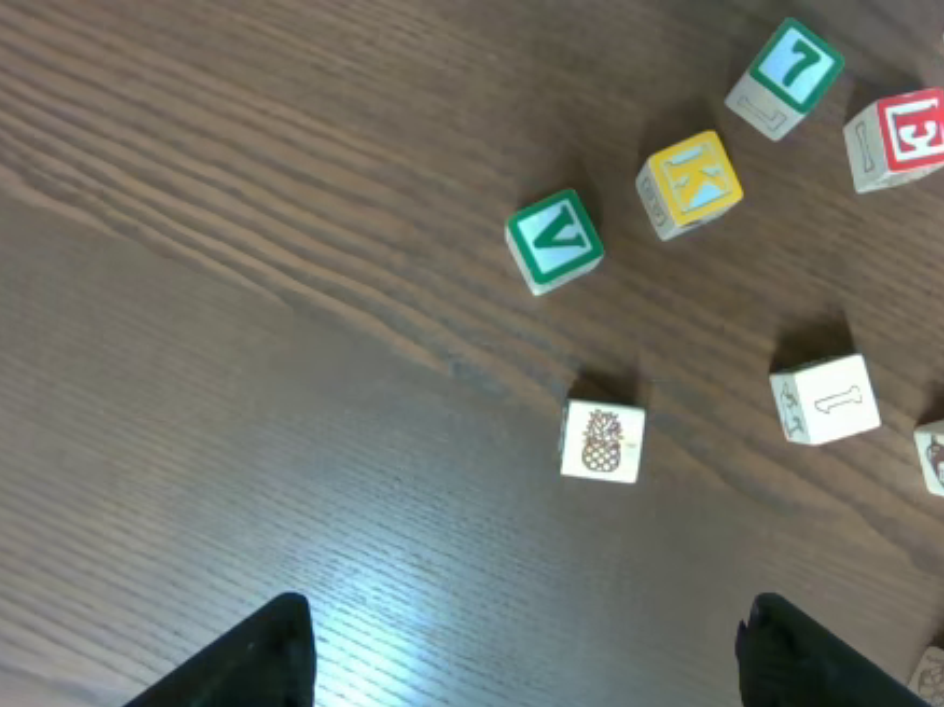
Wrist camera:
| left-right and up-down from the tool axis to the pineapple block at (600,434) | 3.1cm to the right; 6.5cm down |
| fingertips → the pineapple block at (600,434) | 18.4cm |
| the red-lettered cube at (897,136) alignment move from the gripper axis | 15.1cm to the right; 4.0cm up |
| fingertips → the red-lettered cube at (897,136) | 27.4cm |
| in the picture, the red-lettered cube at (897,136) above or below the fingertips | above |
